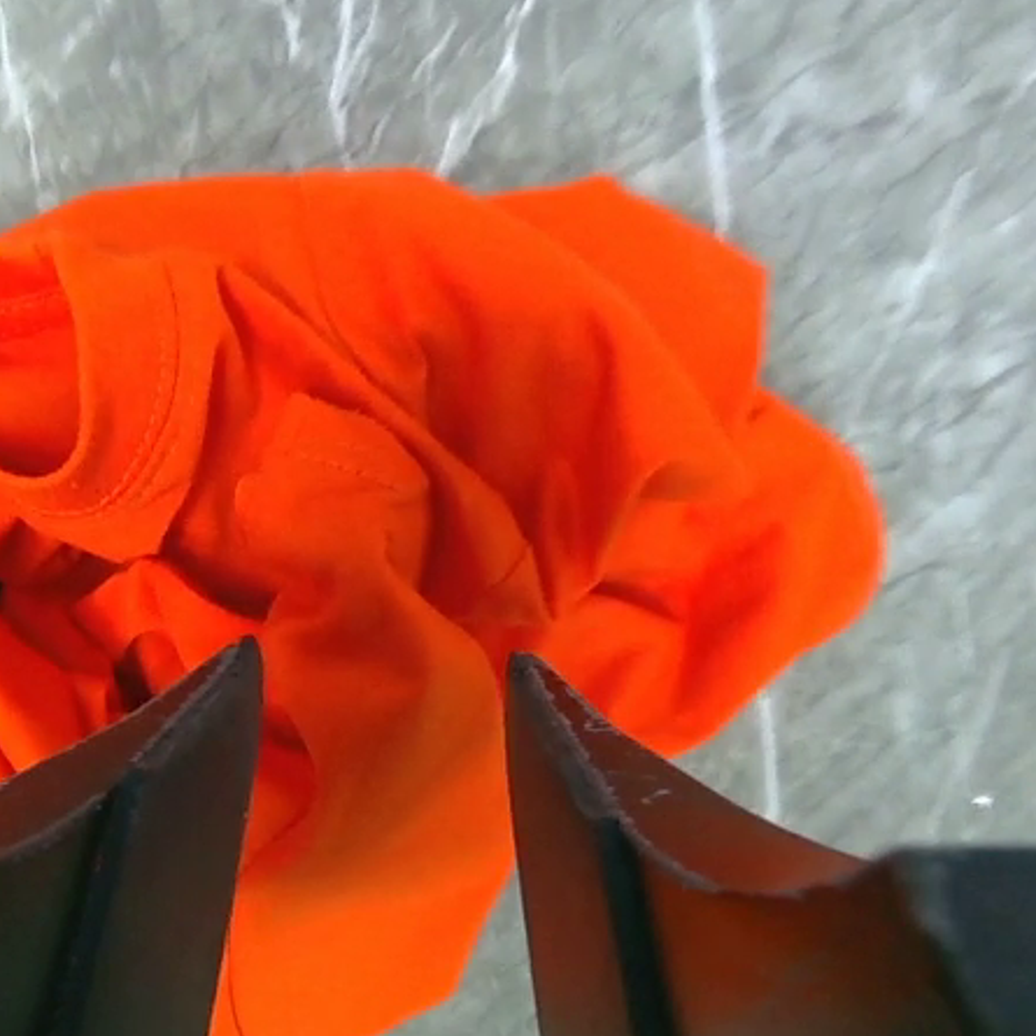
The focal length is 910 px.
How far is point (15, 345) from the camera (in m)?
0.192
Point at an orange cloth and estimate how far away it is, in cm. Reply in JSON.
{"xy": [403, 427], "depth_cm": 19.2}
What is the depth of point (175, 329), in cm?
17.6
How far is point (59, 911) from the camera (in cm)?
6.9
